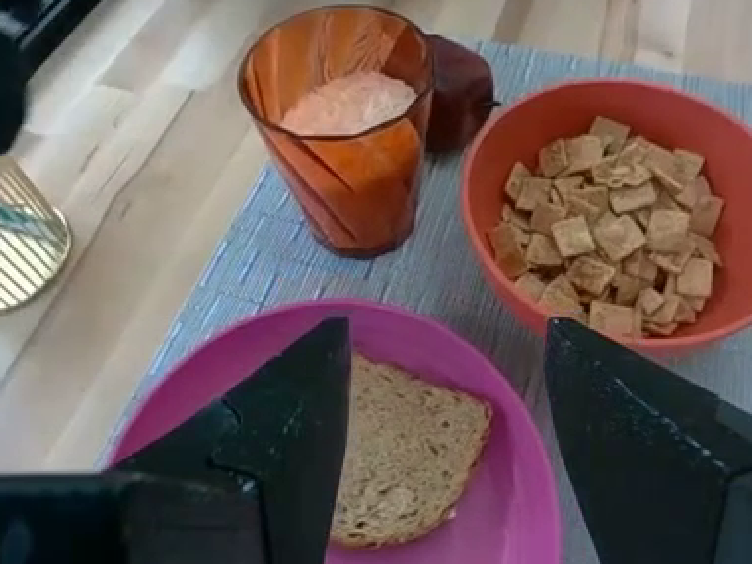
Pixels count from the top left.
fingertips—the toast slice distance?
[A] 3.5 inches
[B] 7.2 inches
[B] 7.2 inches
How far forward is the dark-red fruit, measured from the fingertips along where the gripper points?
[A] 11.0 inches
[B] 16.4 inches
[A] 11.0 inches
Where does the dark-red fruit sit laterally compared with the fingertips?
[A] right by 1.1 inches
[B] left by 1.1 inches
[A] right by 1.1 inches
